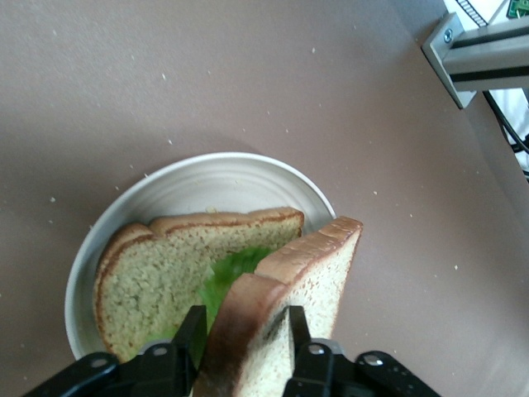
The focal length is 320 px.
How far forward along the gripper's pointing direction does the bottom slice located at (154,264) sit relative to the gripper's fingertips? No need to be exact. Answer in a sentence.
In the pointing direction, the distance still to close between the jaws and the bottom slice located at (154,264) is 0.04 m.

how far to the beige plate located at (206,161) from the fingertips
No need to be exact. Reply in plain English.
Straight-line range from the fingertips to the beige plate located at (206,161): 0.10 m.

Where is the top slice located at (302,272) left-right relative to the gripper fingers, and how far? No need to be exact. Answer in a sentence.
Measured left/right from the fingertips, the top slice located at (302,272) sits 0.03 m right.

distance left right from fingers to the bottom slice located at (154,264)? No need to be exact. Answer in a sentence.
The off-center distance of the bottom slice located at (154,264) from the gripper centerline is 0.06 m left.

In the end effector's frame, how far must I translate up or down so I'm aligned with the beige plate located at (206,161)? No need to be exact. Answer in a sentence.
The up/down move of the end effector in its own frame that lines it up with the beige plate located at (206,161) is 0.08 m up.

